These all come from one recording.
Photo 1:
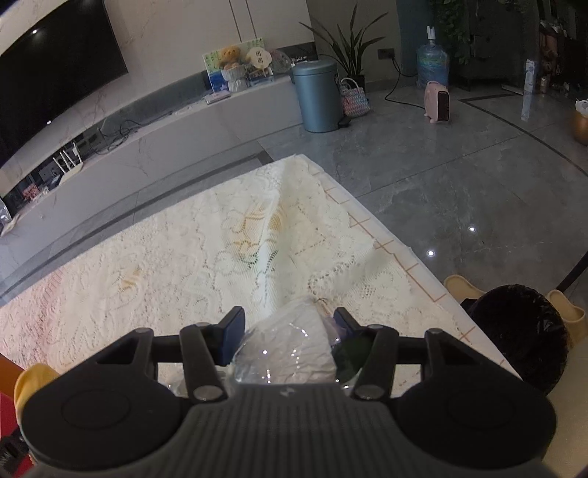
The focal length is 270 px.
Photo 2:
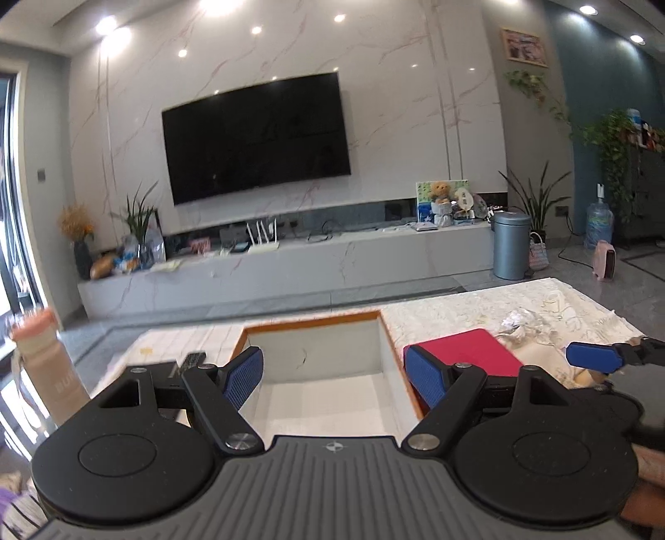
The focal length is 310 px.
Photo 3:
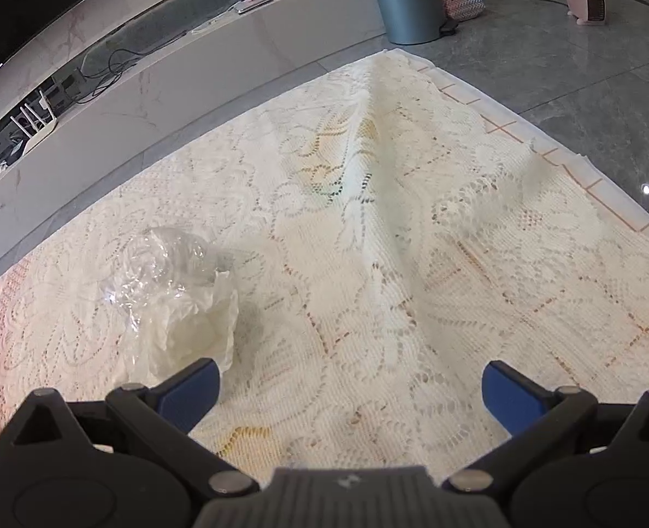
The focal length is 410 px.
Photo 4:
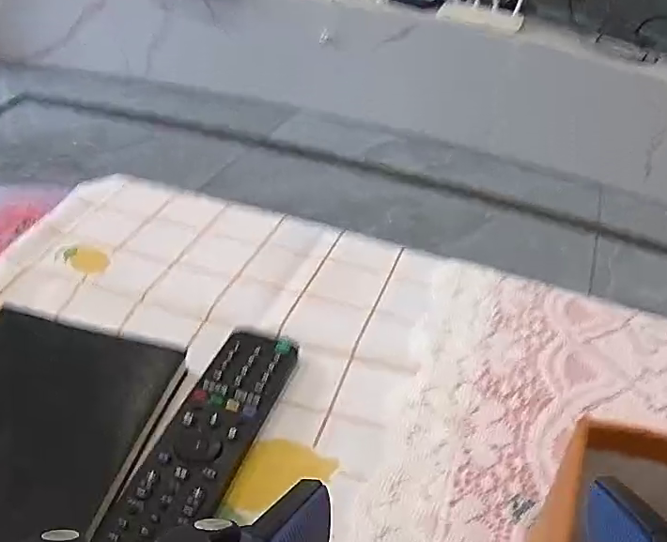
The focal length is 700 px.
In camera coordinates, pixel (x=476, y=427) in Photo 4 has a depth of 14.0 in.
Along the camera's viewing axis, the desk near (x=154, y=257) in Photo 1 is 14.3 in out.
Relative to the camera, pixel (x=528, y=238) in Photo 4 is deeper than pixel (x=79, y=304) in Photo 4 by 35.5 in.
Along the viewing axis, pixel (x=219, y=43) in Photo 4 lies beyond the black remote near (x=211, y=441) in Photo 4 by 54.8 in.
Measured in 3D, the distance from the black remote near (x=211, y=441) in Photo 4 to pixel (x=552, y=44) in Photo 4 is 53.6 in.
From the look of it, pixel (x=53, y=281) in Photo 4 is 17.1 in from the camera.
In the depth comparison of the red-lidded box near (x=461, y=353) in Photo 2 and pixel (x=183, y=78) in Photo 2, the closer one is the red-lidded box near (x=461, y=353) in Photo 2.
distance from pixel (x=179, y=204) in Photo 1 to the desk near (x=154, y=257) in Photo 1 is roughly 5.0 in
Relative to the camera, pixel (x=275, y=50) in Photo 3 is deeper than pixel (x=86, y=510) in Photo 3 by 52.3 in.
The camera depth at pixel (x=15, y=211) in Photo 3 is 54.9 in.
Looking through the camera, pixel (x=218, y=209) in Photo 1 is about 16.0 in away.
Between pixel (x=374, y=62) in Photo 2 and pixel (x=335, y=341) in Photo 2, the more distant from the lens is pixel (x=374, y=62) in Photo 2.
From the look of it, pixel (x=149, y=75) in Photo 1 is 48.3 in from the camera.
